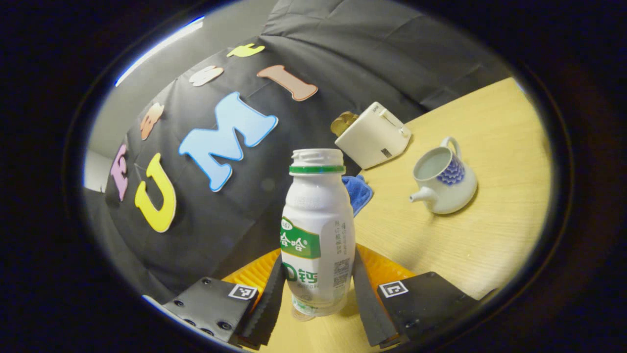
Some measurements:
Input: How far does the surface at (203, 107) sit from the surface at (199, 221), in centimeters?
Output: about 57.9 centimeters
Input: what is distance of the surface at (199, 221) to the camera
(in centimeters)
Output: about 48.7 centimeters
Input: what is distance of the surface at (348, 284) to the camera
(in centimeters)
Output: about 11.0 centimeters
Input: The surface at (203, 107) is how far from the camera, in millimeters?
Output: about 519 millimeters
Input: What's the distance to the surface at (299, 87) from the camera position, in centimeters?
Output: about 60.5 centimeters
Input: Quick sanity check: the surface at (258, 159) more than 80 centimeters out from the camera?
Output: no
